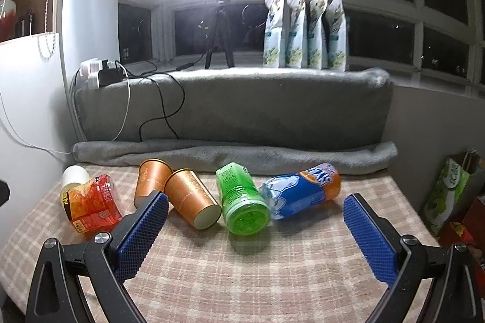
is the green cup at (243,203) narrow enough for a gripper opening of 30 millimetres?
no
Express, in the camera's frame, the shift needed to bring the blue cup at (301,191) to the location of the green cup at (243,203): left/right, up/down, forward/back. (in mm)
83 millimetres left, then 6 millimetres down, then 32 millimetres back
